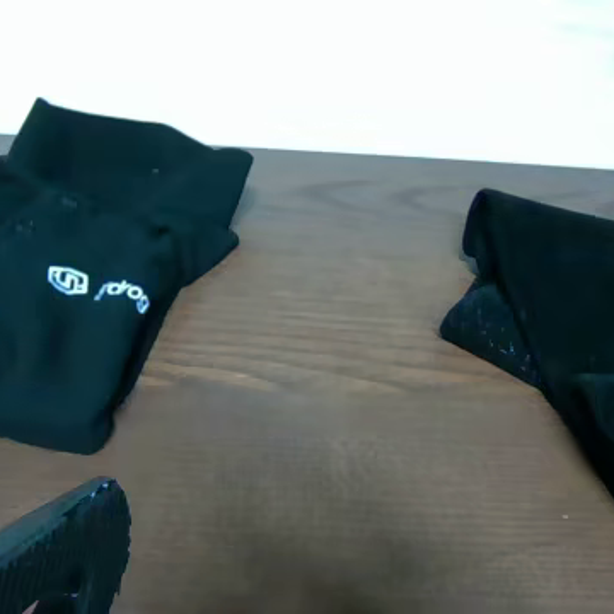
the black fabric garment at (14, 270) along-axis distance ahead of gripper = 0.231 metres.
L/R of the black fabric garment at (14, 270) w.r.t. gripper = Left.
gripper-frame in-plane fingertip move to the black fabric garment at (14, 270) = 0.218 metres to the left, then 0.051 metres down.
